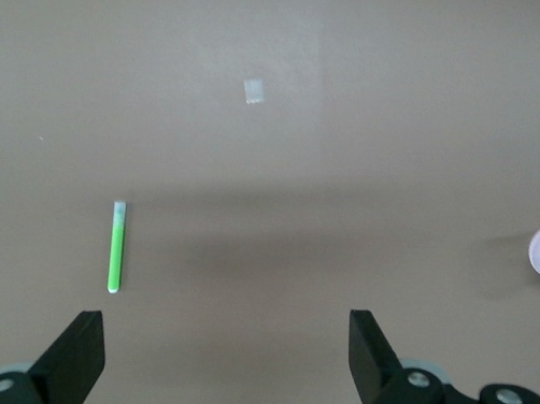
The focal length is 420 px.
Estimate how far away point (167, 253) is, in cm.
59.7
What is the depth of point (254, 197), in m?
0.586
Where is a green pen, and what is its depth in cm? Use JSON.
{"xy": [119, 205], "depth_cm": 58.8}
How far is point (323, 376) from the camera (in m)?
0.612
